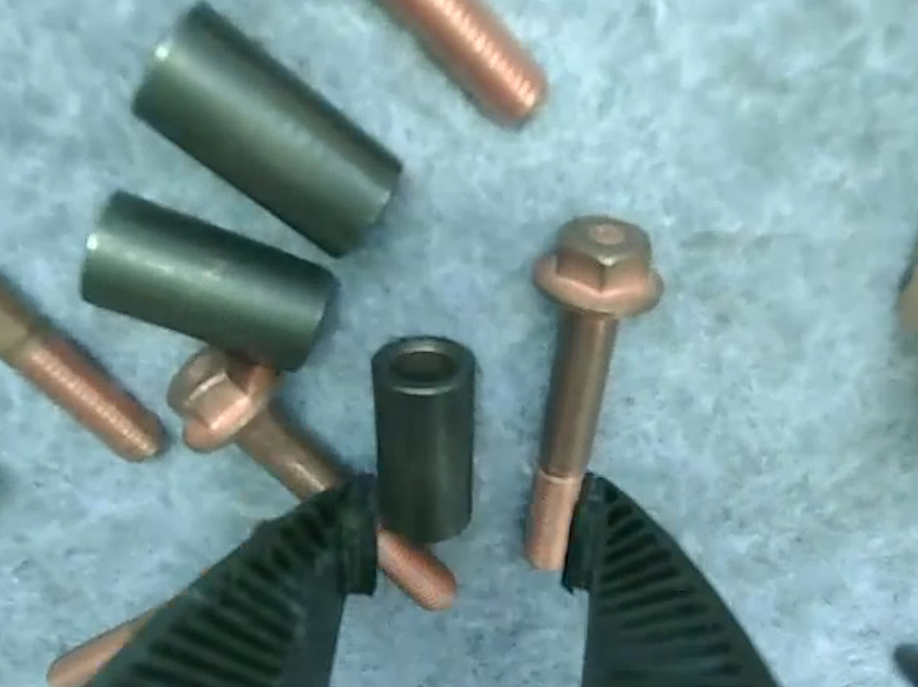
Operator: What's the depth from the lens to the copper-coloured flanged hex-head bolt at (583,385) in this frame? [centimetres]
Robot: It's about 12.6 centimetres away.
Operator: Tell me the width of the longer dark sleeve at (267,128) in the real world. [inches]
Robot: Around 0.7 inches across.
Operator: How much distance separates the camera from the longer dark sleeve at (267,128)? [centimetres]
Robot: Around 9.7 centimetres.
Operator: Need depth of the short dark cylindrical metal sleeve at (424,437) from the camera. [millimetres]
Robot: Around 123 millimetres.
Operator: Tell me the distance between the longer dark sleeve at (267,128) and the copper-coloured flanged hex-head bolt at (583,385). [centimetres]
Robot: I get 6.6 centimetres.
